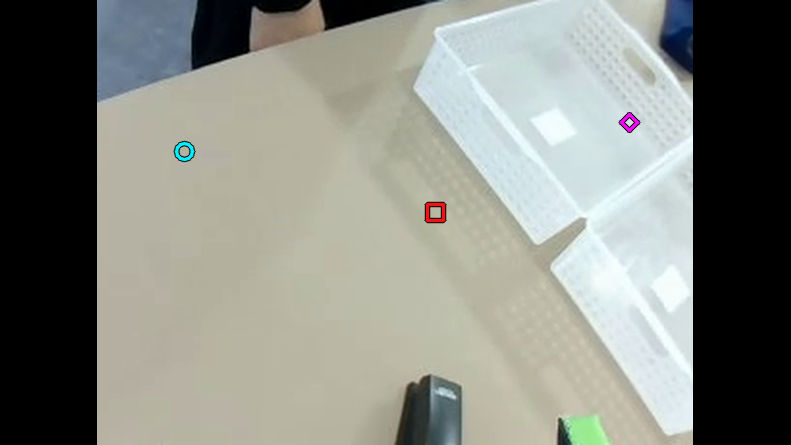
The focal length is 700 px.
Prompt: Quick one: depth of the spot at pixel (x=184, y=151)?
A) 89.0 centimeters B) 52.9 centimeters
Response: B) 52.9 centimeters

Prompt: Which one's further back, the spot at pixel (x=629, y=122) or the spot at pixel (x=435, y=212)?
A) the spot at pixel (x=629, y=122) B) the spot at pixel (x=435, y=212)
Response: A) the spot at pixel (x=629, y=122)

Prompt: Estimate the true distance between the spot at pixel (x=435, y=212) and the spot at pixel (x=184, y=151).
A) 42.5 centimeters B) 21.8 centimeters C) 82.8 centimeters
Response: B) 21.8 centimeters

